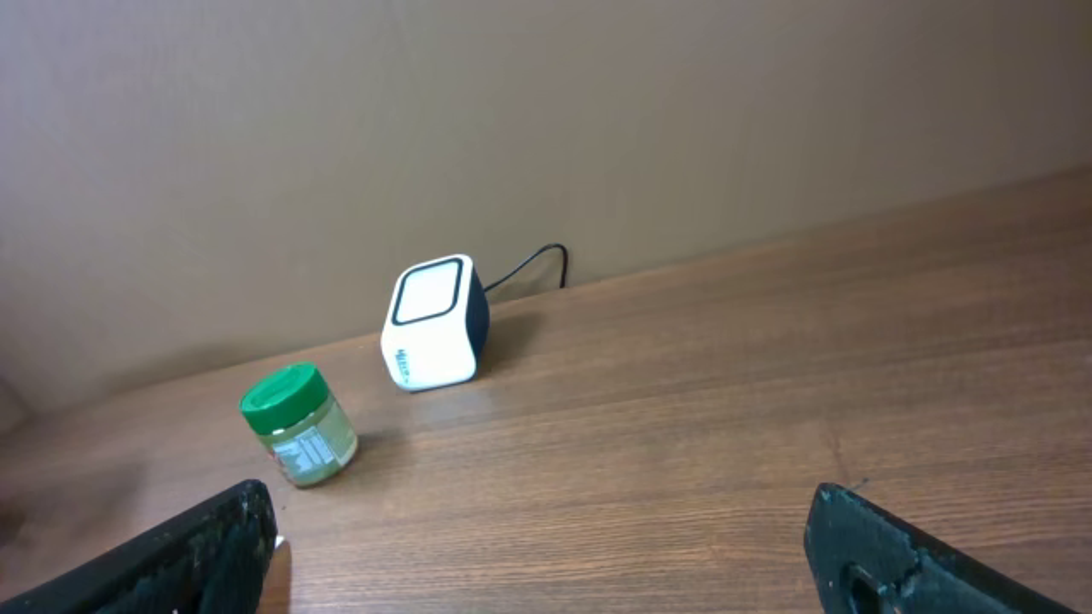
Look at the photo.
Before the grasp: does the white barcode scanner fit within a 6 cm grip aperture?
No.

Which sits closer to the camera, the white barcode scanner or the green-lidded jar, in this frame? Reply in plain English.
The green-lidded jar, I think.

What's the overall length of the green-lidded jar? Reply in plain English.
About 9.8 cm.

